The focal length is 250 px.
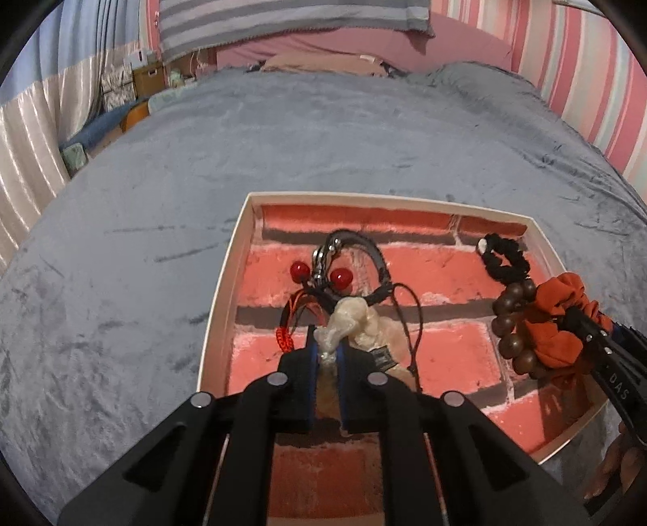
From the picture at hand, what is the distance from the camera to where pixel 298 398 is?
0.229 feet

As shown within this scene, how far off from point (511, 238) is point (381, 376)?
0.251m

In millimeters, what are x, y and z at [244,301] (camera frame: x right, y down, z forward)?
(-60, 27, 179)

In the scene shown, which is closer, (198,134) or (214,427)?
(214,427)

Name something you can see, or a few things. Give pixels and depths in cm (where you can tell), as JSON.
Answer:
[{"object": "brown wooden bead bracelet", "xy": [511, 328]}, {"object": "shallow tray", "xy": [227, 283], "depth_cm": 16.0}, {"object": "cream scrunchie", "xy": [356, 328], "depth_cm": 11.7}]

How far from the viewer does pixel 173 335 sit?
15.8cm

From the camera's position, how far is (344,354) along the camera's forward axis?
0.303 ft

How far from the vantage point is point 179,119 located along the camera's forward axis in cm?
48.7

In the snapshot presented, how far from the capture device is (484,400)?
134 millimetres

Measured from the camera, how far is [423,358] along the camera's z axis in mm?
157

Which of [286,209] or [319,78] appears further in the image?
[319,78]

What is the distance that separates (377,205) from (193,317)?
0.613 ft

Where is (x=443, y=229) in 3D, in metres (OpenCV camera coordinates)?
(0.128, -0.039, 0.244)

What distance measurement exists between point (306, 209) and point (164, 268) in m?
0.144

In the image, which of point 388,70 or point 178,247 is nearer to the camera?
point 178,247

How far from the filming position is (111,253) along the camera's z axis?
0.666ft

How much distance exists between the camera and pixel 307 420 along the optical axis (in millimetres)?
61

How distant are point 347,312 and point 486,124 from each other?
89.2cm
